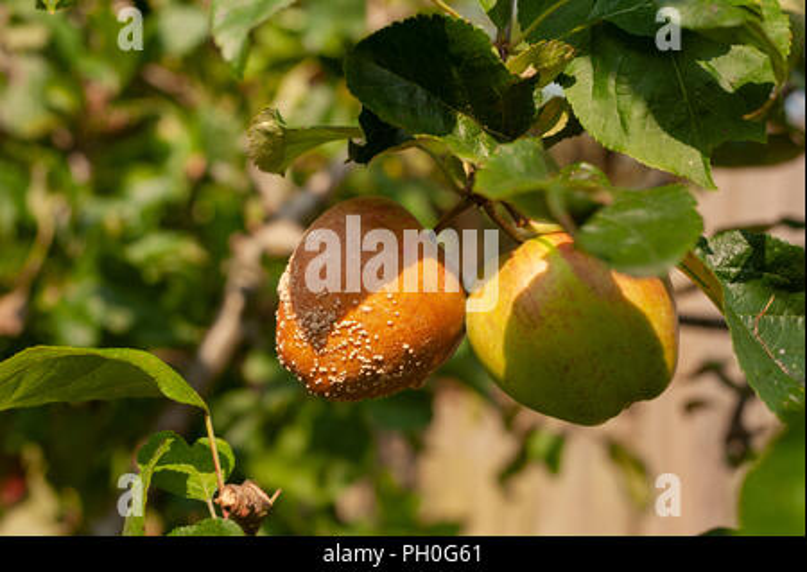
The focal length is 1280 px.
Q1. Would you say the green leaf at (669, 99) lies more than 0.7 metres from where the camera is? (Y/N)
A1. N

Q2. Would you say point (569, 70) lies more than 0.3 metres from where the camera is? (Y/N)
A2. Y

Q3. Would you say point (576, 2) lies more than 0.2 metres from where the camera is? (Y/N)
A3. Y

